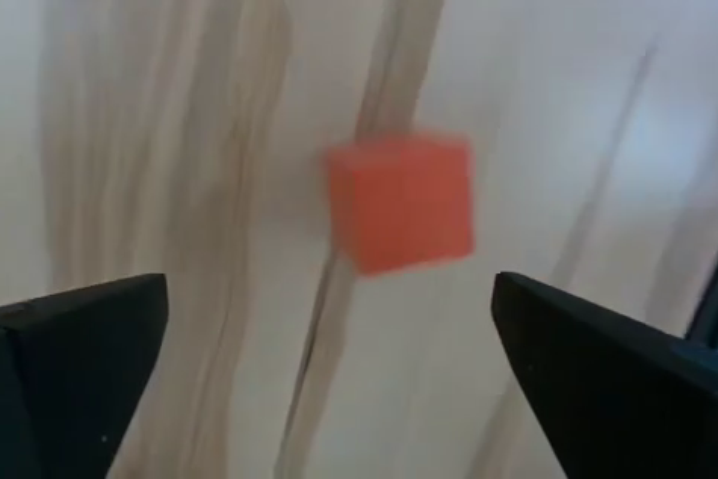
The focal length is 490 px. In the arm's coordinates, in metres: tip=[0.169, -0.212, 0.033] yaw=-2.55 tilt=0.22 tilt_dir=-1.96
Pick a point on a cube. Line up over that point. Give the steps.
Cube: at (401, 203)
Where the gripper would land: (283, 226)
Gap right in the picture ~ 0.031 m
Gap up in the picture ~ 0.013 m
Picture right, in the arm's axes = (cos(yaw), sin(yaw)) = (cos(-2.55), sin(-2.55)) = (-0.830, -0.558)
Picture up, in the arm's axes = (-sin(yaw), cos(yaw)) = (0.558, -0.830)
Move = gap right * picture right + gap up * picture up = 0.031 * (-0.830, -0.558) + 0.013 * (0.558, -0.830) = (-0.018, -0.028) m
New position = tip + move = (0.169, -0.212) + (-0.018, -0.028) = (0.151, -0.240) m
Length of the move = sqrt((-0.018)**2 + (-0.028)**2) = 0.033 m
Already lined up (within 0.02 m)? 0.033 >= 0.02, so no
